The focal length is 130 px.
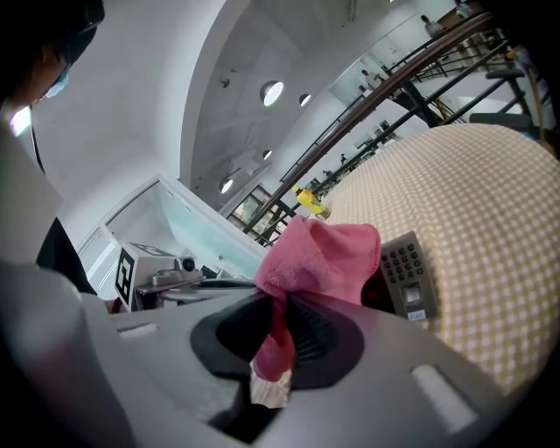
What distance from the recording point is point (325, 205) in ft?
2.640

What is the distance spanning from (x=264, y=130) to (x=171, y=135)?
556.9 cm

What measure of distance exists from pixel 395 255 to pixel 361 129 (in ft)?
23.841

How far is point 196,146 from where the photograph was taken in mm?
3492

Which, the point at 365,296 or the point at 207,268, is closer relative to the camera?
the point at 365,296

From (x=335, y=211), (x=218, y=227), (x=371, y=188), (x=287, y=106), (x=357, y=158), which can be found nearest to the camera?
(x=371, y=188)

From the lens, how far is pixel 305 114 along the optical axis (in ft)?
18.517

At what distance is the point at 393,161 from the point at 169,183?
252.4 centimetres

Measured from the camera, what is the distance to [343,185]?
29.62 inches

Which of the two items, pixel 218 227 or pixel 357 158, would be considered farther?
pixel 218 227

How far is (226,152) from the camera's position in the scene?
5.022 m

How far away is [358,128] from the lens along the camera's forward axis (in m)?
4.862

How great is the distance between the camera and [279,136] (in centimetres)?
647.3

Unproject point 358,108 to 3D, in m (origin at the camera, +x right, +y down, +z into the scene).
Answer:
(0.486, -0.714, 0.608)

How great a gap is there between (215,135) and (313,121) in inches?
193.55

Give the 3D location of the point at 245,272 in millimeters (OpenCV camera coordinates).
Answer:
(-775, 1116, 2701)

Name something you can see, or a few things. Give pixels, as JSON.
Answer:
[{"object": "pink cloth", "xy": [319, 254]}]

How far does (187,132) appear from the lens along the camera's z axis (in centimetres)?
124.2
